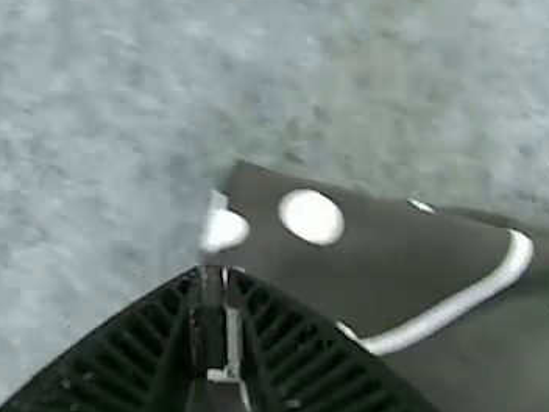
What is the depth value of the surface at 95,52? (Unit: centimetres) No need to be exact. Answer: 15 centimetres
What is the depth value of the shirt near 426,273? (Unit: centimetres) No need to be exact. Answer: 15 centimetres
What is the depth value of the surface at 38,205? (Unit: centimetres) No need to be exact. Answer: 15 centimetres
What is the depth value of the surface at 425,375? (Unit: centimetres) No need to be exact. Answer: 14 centimetres
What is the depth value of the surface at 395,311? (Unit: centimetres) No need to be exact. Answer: 14 centimetres
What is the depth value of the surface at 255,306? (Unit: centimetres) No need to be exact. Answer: 12 centimetres
